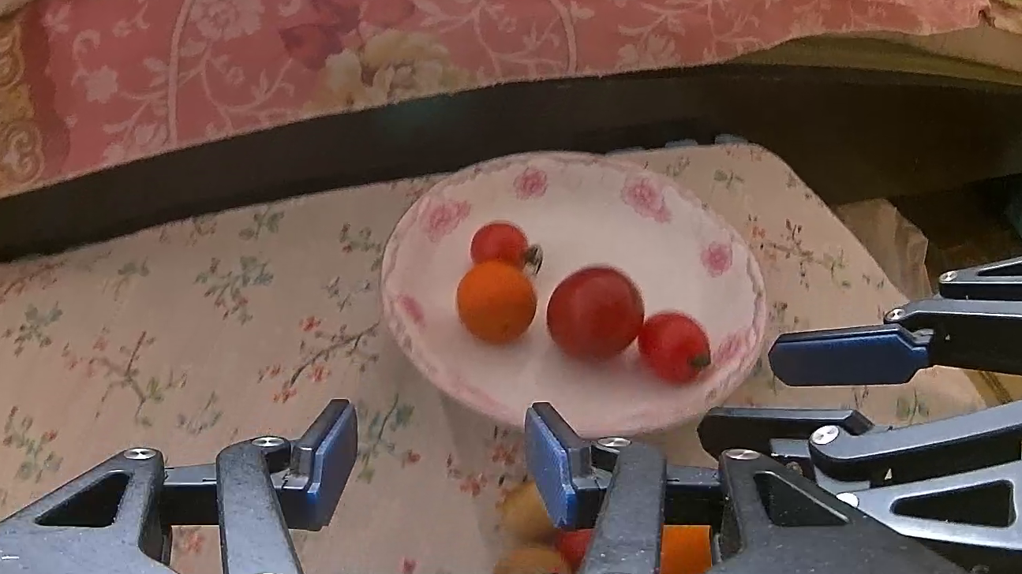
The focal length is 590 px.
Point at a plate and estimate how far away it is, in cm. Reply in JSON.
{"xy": [588, 207], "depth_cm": 32.6}
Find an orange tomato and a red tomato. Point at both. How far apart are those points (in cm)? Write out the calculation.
Orange tomato: pixel (496, 300), depth ≈ 25.4 cm
Red tomato: pixel (597, 303), depth ≈ 23.9 cm
Difference across the image ≈ 4.1 cm
Depth difference = 25.4 - 23.9 = 1.5 cm
Distance = √(difference across the image² + depth difference²) = √(4.1² + 1.5²) = 4.4 cm
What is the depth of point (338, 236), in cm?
33.6
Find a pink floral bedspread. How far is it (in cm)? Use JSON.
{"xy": [241, 29], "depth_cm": 29.8}
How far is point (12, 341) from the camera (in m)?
0.276
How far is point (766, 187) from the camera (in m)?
0.356
